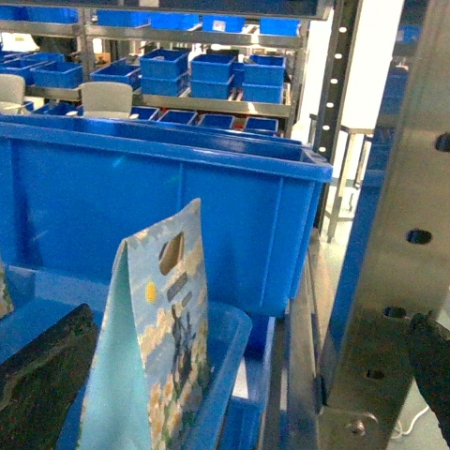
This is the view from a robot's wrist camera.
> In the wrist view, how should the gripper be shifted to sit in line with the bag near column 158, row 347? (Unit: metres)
Left 0.042 metres, down 0.087 metres
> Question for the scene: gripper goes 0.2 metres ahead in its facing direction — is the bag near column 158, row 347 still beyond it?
No
